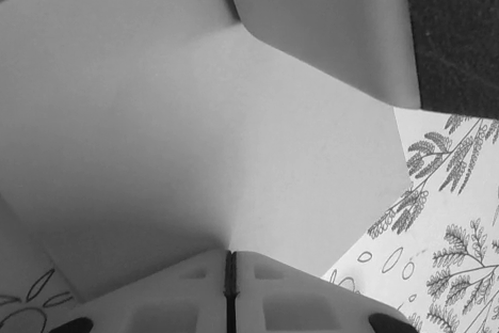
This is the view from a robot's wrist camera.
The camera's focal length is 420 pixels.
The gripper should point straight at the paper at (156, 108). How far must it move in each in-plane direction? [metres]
left 0.015 m; up 0.039 m

